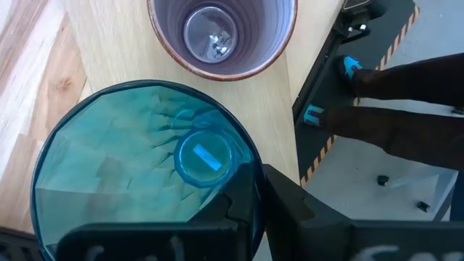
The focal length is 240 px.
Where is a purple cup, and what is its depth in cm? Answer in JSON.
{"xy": [225, 36], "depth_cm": 23.1}
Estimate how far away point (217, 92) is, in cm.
24.5
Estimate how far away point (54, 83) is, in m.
0.248
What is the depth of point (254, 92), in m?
0.254
